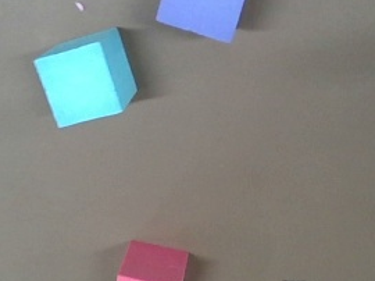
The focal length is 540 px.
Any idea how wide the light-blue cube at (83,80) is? 7.7 centimeters
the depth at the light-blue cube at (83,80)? 43.7 centimeters
